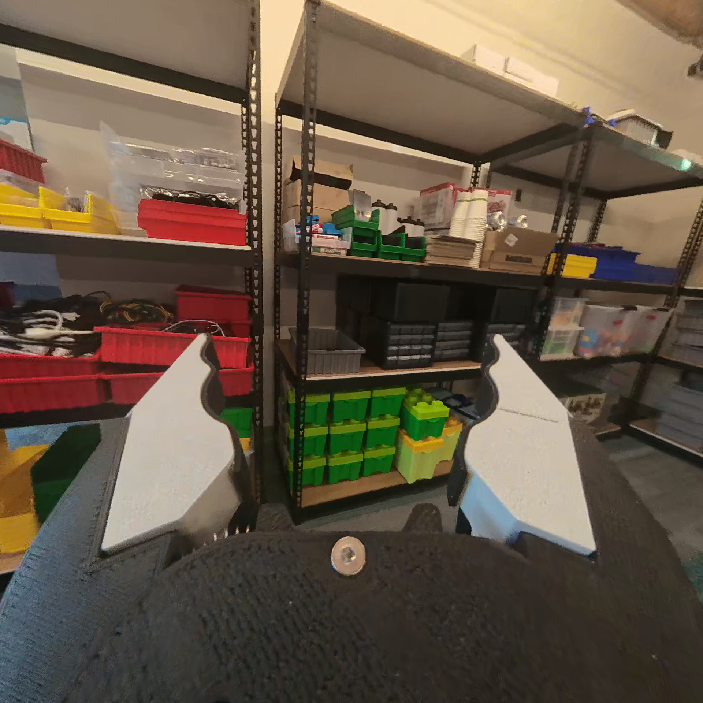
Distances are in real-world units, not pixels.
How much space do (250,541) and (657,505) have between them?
8.004 ft

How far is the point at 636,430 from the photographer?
2.291 metres

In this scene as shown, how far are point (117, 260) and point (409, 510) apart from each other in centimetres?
180.9

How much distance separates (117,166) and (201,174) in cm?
25.4

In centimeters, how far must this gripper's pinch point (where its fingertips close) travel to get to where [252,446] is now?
117.5

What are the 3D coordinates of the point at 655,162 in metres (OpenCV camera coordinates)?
(1.604, -0.997, 1.556)

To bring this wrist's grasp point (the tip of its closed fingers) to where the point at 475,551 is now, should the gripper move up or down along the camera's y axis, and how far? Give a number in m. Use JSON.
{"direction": "down", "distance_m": 0.048}

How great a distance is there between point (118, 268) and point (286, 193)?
2.802ft

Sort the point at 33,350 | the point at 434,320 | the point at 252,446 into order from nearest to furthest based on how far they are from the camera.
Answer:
the point at 33,350 < the point at 252,446 < the point at 434,320

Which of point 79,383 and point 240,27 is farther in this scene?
point 240,27

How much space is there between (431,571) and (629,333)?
8.053 ft

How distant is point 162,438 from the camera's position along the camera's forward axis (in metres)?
0.076

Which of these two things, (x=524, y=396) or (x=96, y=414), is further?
(x=96, y=414)

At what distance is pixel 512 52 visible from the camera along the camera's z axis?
173.9cm

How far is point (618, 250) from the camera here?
1.960 metres

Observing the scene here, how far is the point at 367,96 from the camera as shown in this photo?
1212 mm

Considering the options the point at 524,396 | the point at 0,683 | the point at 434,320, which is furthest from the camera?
the point at 434,320

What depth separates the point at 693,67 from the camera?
2243mm

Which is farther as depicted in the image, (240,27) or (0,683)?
(240,27)

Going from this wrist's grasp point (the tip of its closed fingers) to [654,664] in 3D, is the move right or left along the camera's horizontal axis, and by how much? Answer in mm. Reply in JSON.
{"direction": "right", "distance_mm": 44}

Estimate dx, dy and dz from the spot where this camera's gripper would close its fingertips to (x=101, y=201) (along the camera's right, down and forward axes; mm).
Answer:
(-728, -424, 705)

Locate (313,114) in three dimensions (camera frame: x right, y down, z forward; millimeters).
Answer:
(-114, -705, 876)

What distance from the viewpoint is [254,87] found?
2.673 feet

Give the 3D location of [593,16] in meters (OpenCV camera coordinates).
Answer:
(1.526, -2.109, 1.858)

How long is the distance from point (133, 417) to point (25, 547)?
60.53 inches

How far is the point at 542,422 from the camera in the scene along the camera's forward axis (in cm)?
8.1

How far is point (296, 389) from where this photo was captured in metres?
1.157
